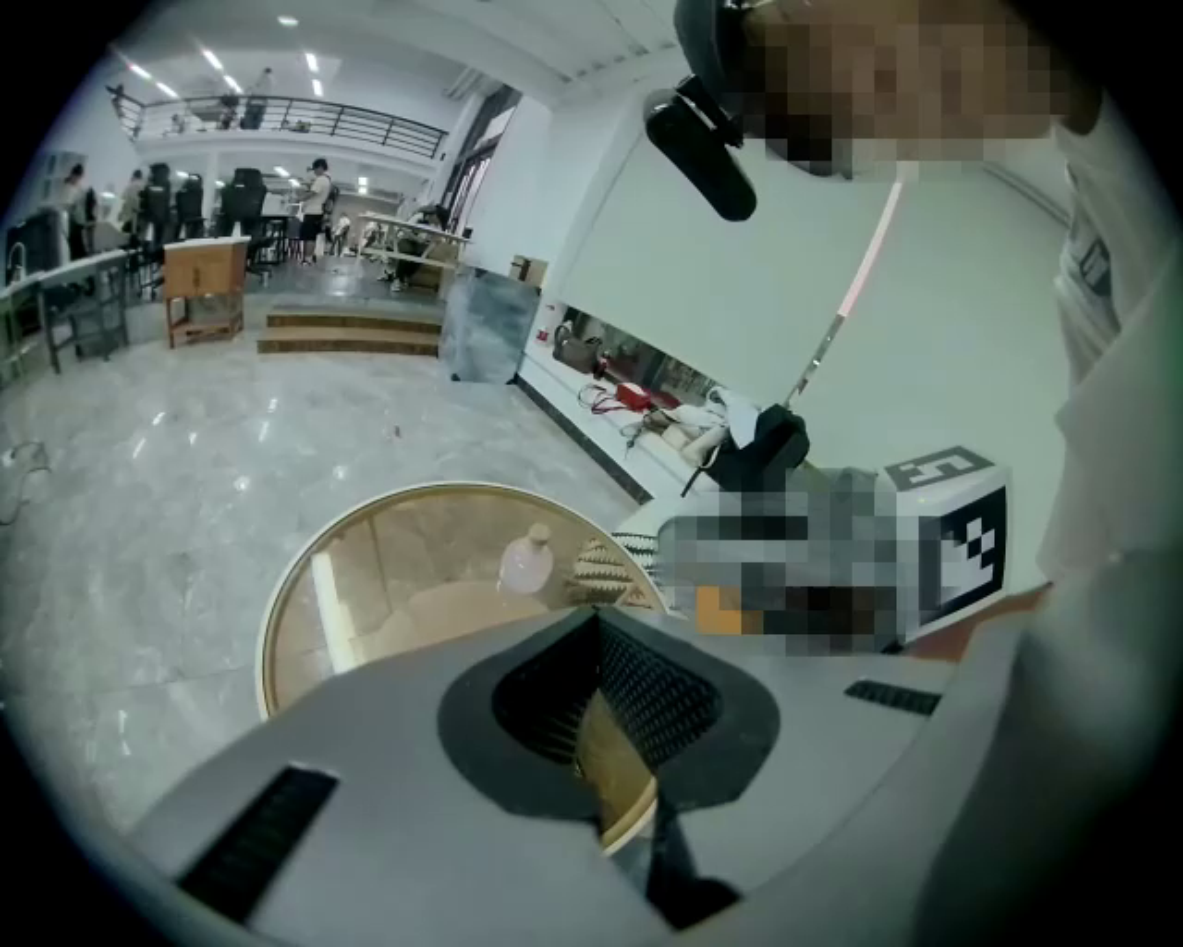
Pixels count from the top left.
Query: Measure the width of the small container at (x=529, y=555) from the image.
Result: Probably around 7.6 centimetres.
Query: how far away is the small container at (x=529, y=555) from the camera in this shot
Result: Close to 37.9 centimetres.
